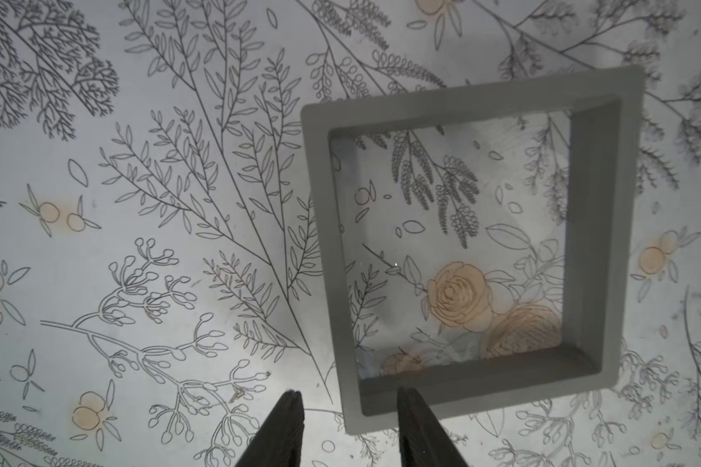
What is the distance between the camera and the grey brooch box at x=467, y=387, in cm?
Answer:
Roughly 11.4 cm from the viewpoint.
The grey brooch box, relative to the gripper: left side or right side?
Answer:
It's right for the grey brooch box.
